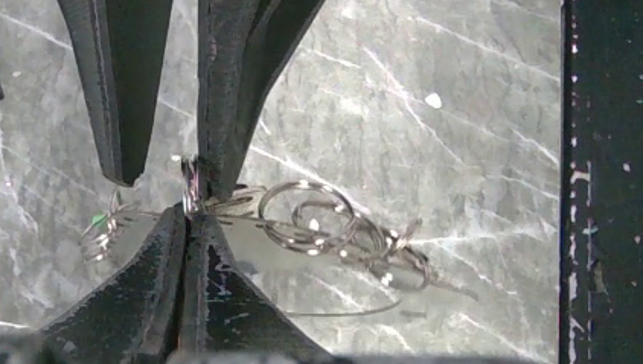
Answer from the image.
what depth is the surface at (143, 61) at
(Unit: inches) About 6.0 inches.
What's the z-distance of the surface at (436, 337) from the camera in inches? About 14.5 inches.
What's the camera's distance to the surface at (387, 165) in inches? About 15.7 inches.
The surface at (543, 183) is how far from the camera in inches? About 15.6 inches.
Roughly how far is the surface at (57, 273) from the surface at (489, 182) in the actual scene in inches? About 10.2 inches.
